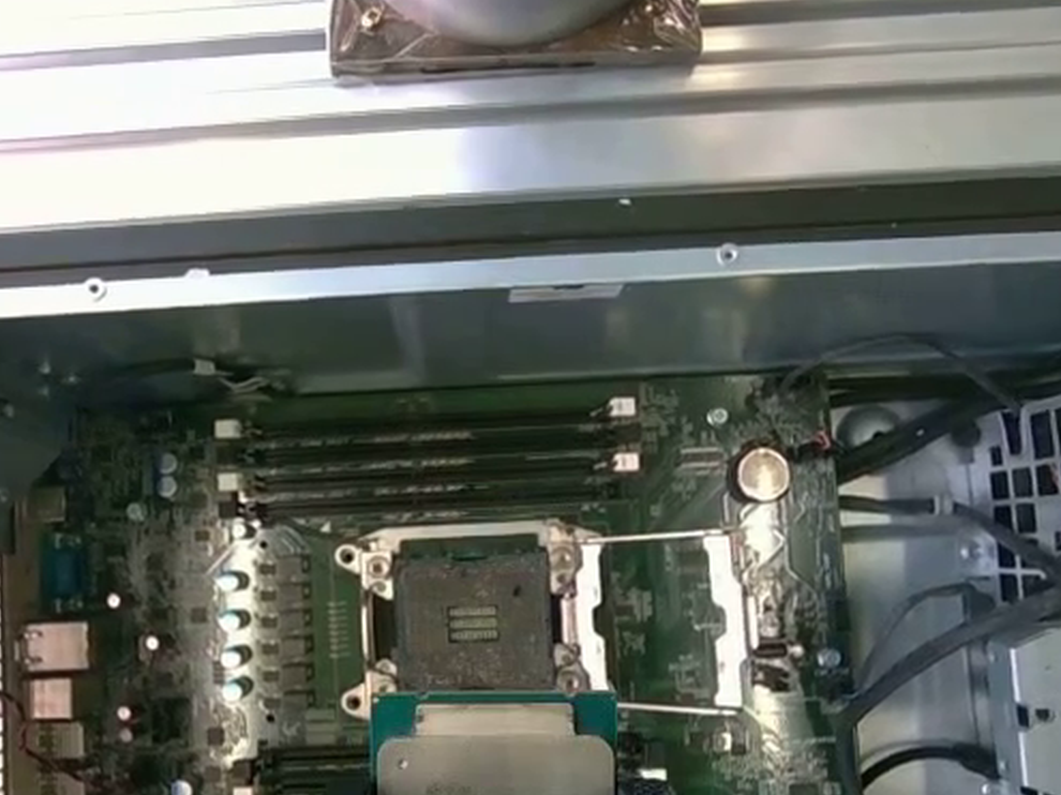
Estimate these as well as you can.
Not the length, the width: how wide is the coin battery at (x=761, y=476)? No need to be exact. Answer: Around 0.02 meters
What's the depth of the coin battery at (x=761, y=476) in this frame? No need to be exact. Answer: Around 0.32 meters
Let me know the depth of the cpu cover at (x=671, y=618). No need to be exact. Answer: Around 0.32 meters
